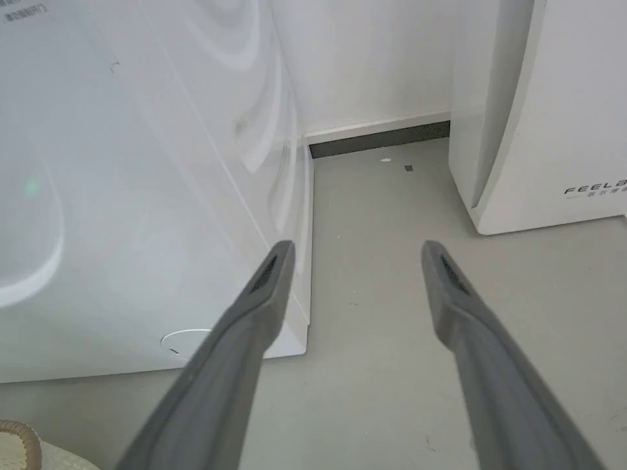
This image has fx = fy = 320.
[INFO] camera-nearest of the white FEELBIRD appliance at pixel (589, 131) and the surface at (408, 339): white FEELBIRD appliance at pixel (589, 131)
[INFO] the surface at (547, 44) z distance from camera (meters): 0.28
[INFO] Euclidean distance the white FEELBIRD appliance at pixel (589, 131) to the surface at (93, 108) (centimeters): 49
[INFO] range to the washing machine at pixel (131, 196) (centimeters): 24
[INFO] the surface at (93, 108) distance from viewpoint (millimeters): 192
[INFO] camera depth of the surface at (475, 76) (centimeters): 41
